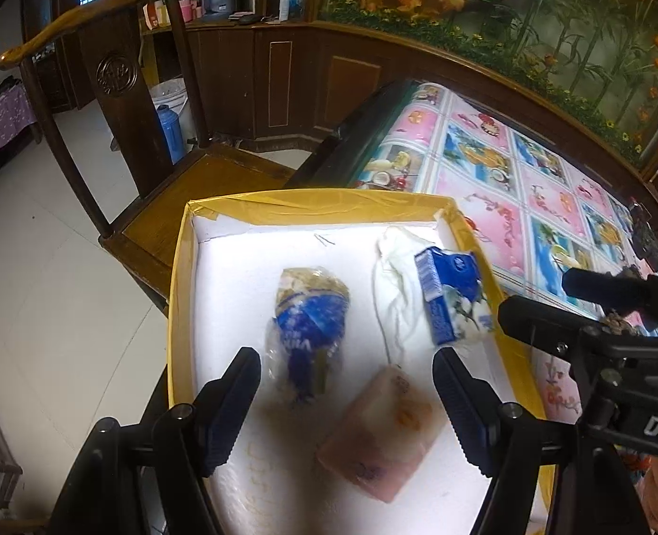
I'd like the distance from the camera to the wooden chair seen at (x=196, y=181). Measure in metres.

0.672 m

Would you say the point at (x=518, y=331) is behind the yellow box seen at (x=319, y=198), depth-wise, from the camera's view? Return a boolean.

false

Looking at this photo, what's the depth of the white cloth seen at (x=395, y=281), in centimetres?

21.4 cm

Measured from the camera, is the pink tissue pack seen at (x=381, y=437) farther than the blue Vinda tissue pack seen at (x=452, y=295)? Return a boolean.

false

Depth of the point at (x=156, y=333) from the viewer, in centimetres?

91.9 cm

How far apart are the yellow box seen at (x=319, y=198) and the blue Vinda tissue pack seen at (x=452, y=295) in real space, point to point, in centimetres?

12.6 cm

